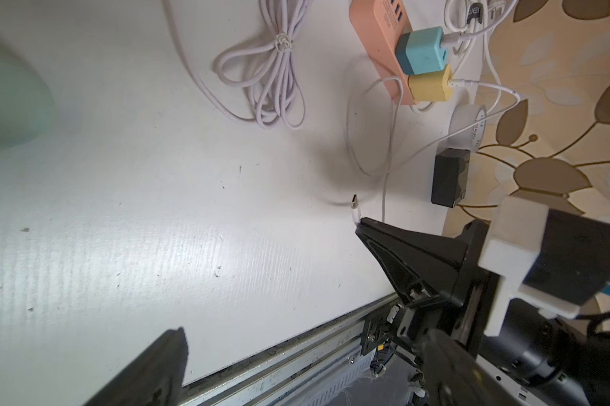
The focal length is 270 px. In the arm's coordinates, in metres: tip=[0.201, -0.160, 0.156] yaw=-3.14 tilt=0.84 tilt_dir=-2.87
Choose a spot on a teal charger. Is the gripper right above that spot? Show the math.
Teal charger: pixel (421, 55)
Where the gripper would land: (155, 230)
Offset right in the image: about 0.263 m
Offset up in the image: about 0.131 m
Image right, in the arm's axes = (cos(yaw), sin(yaw)) = (cos(-3.14), sin(-3.14)) = (-1.000, -0.002)
Image up, in the arm's axes = (-sin(yaw), cos(yaw)) = (0.002, -1.000)
Move = offset right * image right + offset up * image up = 0.263 * (-1.000, -0.002) + 0.131 * (0.002, -1.000) = (-0.263, -0.132) m
Goal = tip + move = (0.201, -0.160) + (-0.263, -0.132) = (-0.062, -0.292) m
Distance to move = sqrt((-0.263)^2 + (-0.132)^2) = 0.294 m
Lined up (within 0.02 m)? 0.294 >= 0.02, so no
